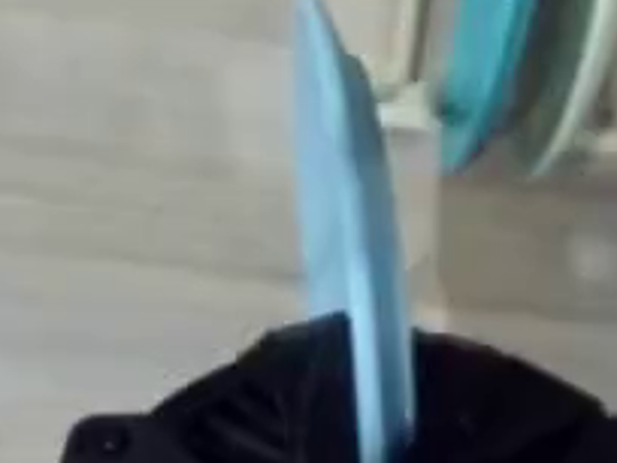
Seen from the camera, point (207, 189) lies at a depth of 430 mm.
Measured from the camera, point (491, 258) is 414 mm away.
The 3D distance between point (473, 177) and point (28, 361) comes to 187 mm.
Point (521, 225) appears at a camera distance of 412 mm.
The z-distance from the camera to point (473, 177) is 415 mm.
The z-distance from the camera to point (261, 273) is 426 mm.
